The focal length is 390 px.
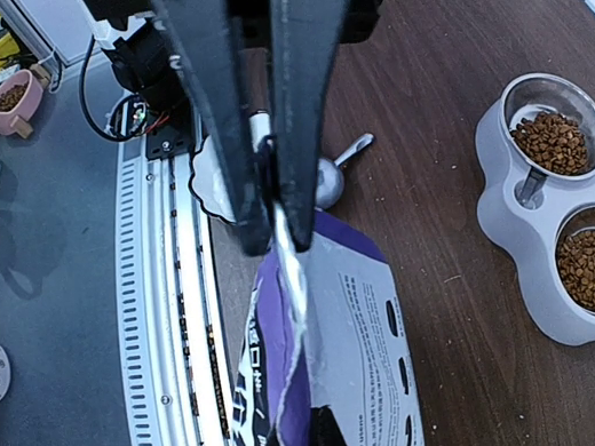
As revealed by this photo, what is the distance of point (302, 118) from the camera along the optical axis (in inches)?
3.00

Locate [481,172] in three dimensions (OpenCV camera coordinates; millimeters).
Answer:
(211, -58, 410)

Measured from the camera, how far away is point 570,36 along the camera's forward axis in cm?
46.8

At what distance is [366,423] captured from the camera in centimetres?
12.9

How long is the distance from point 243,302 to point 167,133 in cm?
25.2

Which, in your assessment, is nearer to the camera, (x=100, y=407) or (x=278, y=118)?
(x=278, y=118)

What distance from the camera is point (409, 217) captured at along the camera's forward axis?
40.5 cm

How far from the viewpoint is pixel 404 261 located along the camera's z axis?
1.271 feet

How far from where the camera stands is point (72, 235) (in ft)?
1.535

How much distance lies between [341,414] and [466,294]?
291 mm

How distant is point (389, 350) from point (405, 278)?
23.0 centimetres

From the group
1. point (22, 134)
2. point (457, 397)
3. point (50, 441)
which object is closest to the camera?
point (457, 397)

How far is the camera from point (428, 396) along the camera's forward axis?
13.07 inches

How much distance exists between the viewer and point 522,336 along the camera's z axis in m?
0.335

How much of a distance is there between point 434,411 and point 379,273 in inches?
9.18

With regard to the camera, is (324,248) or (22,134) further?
(22,134)

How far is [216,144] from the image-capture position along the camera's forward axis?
76 mm

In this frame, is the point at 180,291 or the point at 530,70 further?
the point at 530,70

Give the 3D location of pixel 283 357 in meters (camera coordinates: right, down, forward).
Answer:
(-0.004, 0.042, 0.116)

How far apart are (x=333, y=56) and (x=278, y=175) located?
0.090ft

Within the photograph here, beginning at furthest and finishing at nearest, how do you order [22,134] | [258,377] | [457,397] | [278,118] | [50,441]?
[22,134] → [50,441] → [457,397] → [258,377] → [278,118]

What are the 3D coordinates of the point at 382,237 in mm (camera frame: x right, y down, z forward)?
(89, 15, 402)

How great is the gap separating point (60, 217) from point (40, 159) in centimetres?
13.9
